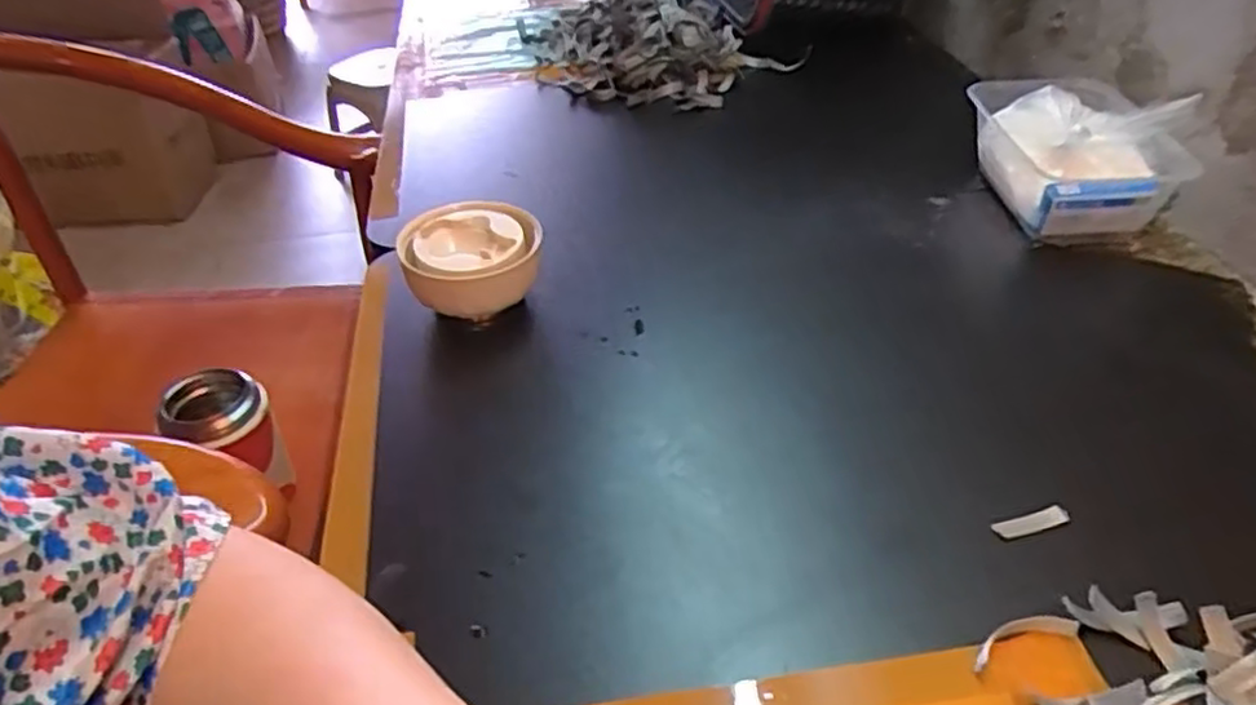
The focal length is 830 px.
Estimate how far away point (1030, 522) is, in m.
0.40
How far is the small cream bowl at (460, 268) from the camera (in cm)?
55.3
